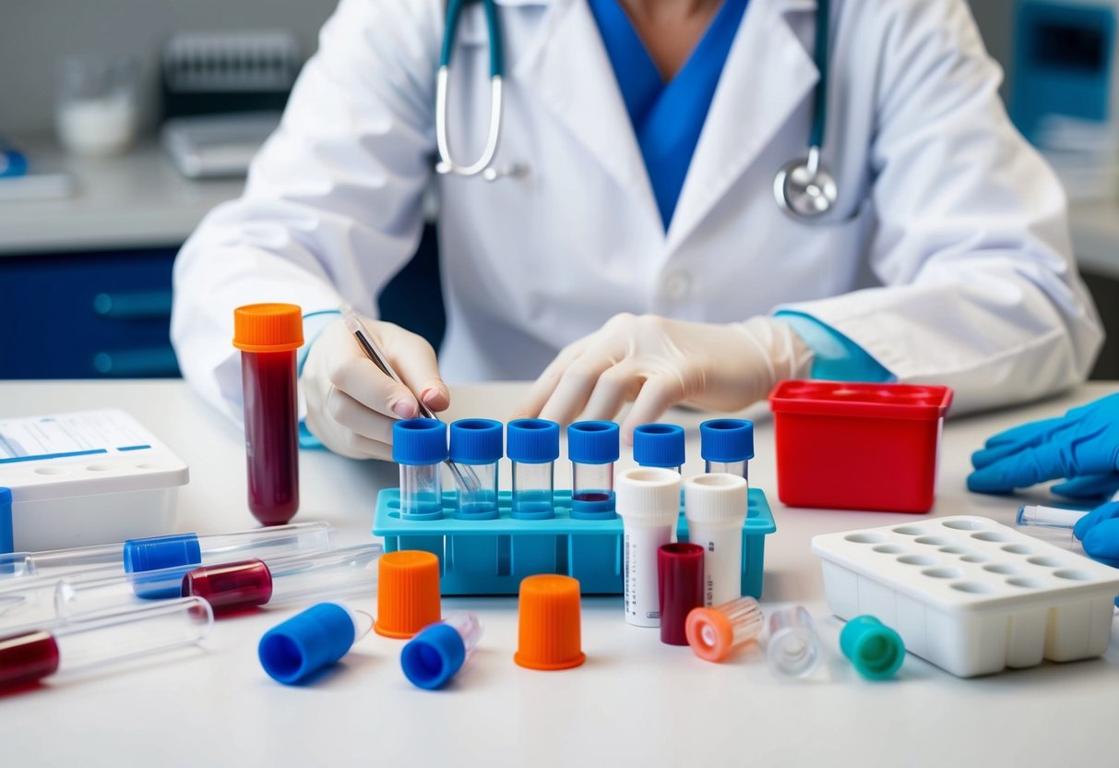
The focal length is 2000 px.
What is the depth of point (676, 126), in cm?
148.9
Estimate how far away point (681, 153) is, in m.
1.499
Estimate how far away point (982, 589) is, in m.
0.924
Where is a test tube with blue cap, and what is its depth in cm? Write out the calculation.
Pixel: (592, 468)
Endpoints: (592, 519), (593, 421)
Apparent size = sqrt((593 - 592)**2 + (519 - 421)**2) = 98 px
Physical size ~ 4.9 cm
Distance from the camera = focal length * physical size / apparent size = 2000 * 4.9 / 98 = 100.0 cm
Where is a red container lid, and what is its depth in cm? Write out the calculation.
Pixel: (862, 400)
Endpoints: (770, 395), (949, 402)
Apparent size = sqrt((949 - 770)**2 + (402 - 395)**2) = 179 px
Physical size ~ 10.0 cm
Distance from the camera = focal length * physical size / apparent size = 2000 * 10.0 / 179 = 111.7 cm
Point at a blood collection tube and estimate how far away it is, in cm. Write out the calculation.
Pixel: (234, 582)
Endpoints: (55, 595), (374, 571)
Apparent size = sqrt((374 - 55)**2 + (595 - 571)**2) = 320 px
Physical size ~ 15.9 cm
Distance from the camera = focal length * physical size / apparent size = 2000 * 15.9 / 320 = 99.4 cm
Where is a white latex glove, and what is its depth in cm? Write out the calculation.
Pixel: (665, 368)
Endpoints: (530, 389), (808, 348)
Apparent size = sqrt((808 - 530)**2 + (389 - 348)**2) = 281 px
Physical size ~ 17.3 cm
Distance from the camera = focal length * physical size / apparent size = 2000 * 17.3 / 281 = 123.1 cm
